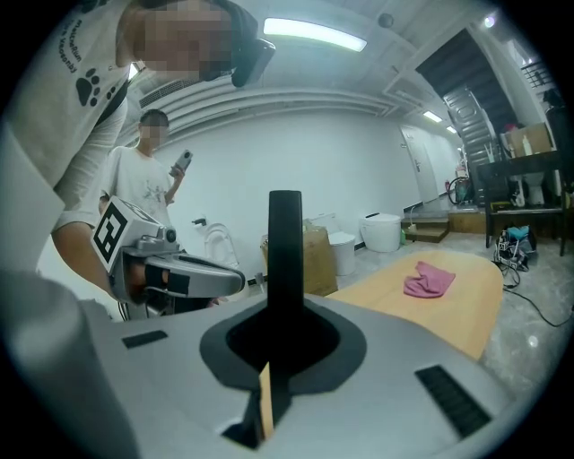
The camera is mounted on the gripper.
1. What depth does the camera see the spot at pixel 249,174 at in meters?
From the viewpoint of this photo, the spot at pixel 249,174 is 1.74 metres away.
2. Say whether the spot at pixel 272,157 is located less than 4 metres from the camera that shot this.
Yes
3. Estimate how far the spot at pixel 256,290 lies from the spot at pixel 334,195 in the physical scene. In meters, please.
The Euclidean distance from the spot at pixel 334,195 to the spot at pixel 256,290 measures 1.72 metres.
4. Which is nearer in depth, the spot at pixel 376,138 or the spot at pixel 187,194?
Between the spot at pixel 376,138 and the spot at pixel 187,194, the one that comes first in depth is the spot at pixel 187,194.
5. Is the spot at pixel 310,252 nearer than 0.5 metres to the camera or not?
No
